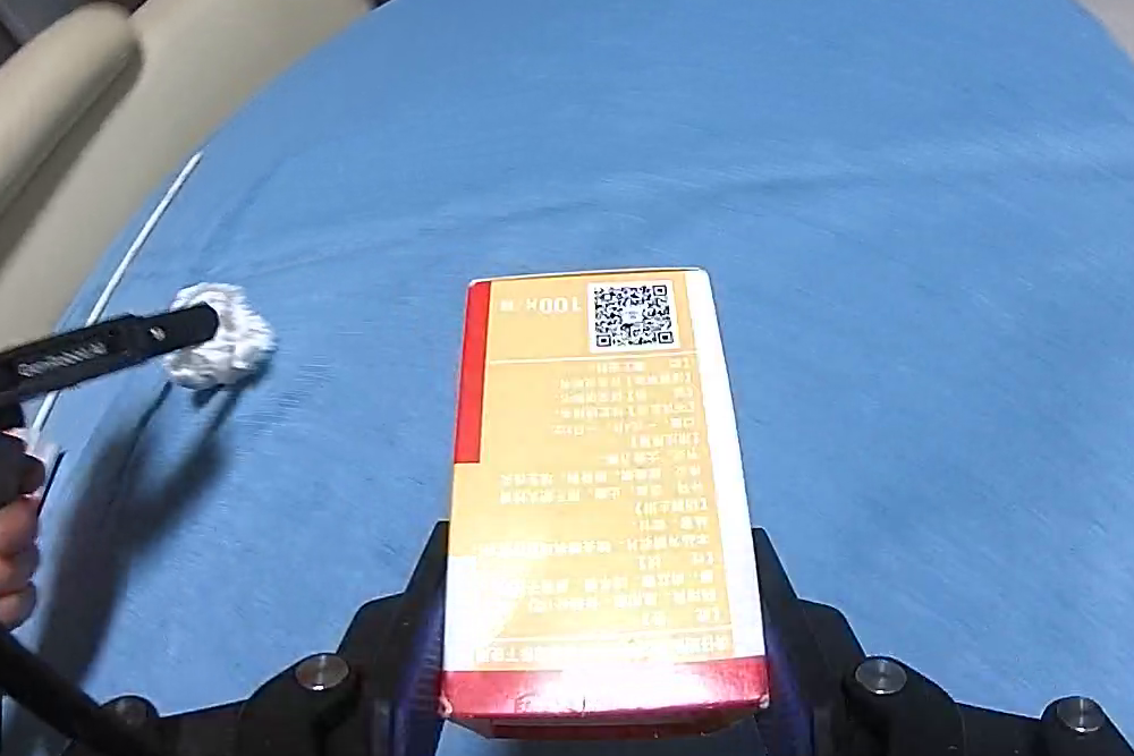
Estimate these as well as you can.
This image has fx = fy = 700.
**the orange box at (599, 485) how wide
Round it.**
5 centimeters

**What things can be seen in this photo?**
A printed box between black gripper jaws, a fluffy white item at the end of a black stick, a thin white rod, part of a hand, a blue cloth-like surface and a beige padded shape.

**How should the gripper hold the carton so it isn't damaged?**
Gently by its sides, without crushing it.

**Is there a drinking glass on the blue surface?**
No, there isn't one.

